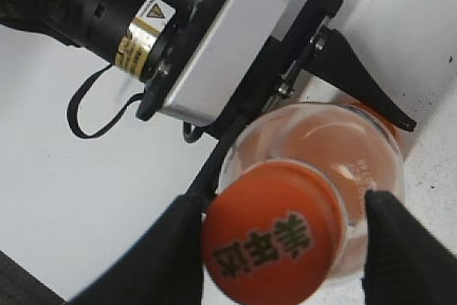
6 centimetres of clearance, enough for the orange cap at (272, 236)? Yes
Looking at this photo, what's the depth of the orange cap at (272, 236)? Approx. 10.4 centimetres
